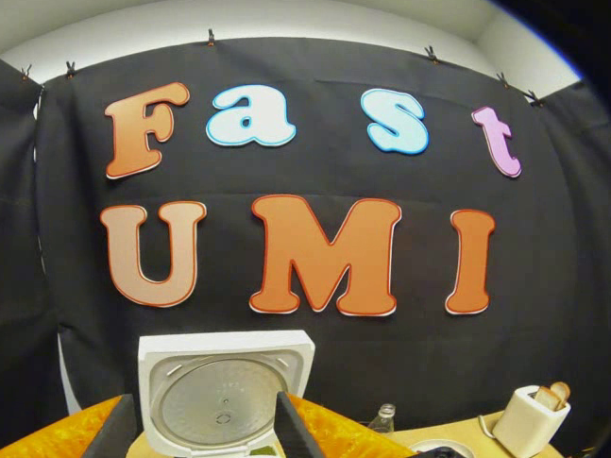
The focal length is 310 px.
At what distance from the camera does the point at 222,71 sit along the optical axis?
790 millimetres

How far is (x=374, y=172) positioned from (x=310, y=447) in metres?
0.736

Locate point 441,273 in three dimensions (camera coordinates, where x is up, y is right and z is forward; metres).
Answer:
(-0.109, 0.363, 0.727)

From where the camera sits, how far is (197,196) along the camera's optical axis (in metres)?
0.726

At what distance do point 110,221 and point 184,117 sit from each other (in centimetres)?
40.4

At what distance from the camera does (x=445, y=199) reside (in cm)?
75.5

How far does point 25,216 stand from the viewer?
61.9cm

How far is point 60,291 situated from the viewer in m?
0.668

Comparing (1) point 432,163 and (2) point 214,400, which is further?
(1) point 432,163

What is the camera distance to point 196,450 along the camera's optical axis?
0.311 meters

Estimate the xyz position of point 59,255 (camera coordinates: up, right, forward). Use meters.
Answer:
(-0.067, -0.722, 0.681)

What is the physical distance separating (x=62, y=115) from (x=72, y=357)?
97.6cm

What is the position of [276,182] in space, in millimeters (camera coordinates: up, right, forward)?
(129, -67, 740)

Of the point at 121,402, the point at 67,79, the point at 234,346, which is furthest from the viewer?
the point at 67,79

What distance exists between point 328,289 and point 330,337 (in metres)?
0.134

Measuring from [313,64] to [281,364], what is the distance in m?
0.890

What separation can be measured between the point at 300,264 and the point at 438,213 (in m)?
0.401

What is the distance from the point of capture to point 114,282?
2.300ft

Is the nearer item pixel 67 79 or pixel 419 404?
pixel 419 404

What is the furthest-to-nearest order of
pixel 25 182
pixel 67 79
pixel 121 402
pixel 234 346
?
pixel 67 79 → pixel 25 182 → pixel 234 346 → pixel 121 402

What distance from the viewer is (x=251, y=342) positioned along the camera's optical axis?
0.336 m

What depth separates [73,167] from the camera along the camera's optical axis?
73.3cm
